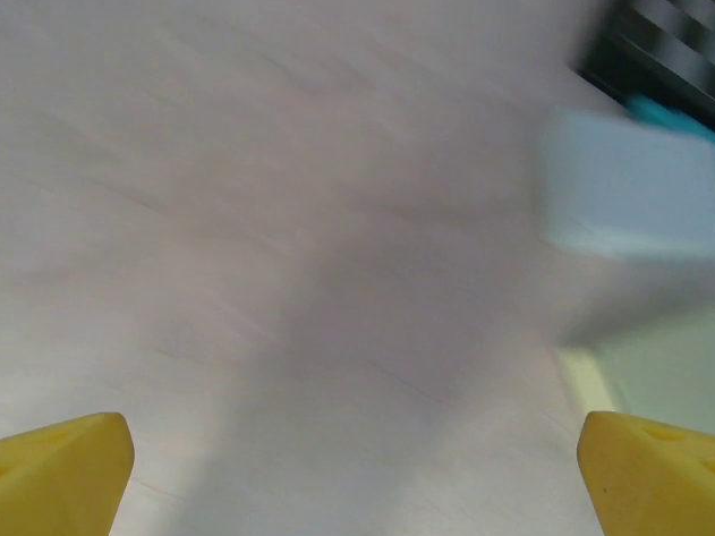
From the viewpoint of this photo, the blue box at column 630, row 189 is 355mm away.
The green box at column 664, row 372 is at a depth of 364mm.
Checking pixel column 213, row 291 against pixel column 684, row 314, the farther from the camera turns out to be pixel column 684, row 314.
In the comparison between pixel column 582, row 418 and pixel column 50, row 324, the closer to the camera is pixel column 50, row 324.
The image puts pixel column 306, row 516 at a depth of 274mm.
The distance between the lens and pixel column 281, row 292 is 310mm.
